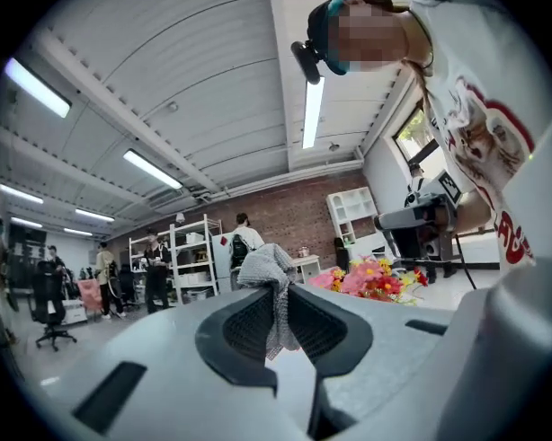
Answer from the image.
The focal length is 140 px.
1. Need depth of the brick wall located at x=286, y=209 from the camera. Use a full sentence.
From the lens, the brick wall located at x=286, y=209 is about 3.25 m away.
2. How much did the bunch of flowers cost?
The photo can't show what the flowers cost.
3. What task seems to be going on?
Picking up or moving a cloth
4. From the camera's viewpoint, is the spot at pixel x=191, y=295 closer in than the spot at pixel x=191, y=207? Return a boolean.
true
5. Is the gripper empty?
No, it is holding a grey cloth.
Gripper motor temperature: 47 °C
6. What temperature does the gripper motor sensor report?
The gripper motor sensor reports 47 °C.
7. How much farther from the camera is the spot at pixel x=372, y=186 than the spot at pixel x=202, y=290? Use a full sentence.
Depth-wise, the spot at pixel x=372, y=186 exceeds the spot at pixel x=202, y=290 by 0.56 m.
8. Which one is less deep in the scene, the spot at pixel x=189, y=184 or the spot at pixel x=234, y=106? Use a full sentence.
In this photo, of the spot at pixel x=189, y=184 and the spot at pixel x=234, y=106, the one closer to the camera is the spot at pixel x=234, y=106.
